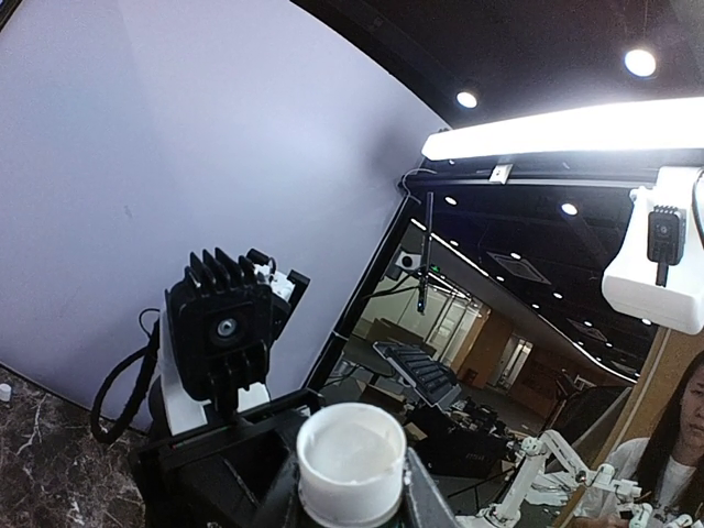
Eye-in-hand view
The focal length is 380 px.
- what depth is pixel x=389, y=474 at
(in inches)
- Its depth is about 2.6 inches.
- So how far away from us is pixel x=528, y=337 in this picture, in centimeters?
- About 530.9 centimeters from the camera.
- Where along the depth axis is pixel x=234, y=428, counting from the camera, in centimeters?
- 15.4 centimeters.
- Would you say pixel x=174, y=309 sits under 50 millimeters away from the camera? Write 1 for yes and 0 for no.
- 0
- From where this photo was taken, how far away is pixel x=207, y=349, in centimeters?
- Approximately 12.9 centimeters.
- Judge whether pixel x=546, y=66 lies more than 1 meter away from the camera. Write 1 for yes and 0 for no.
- 1
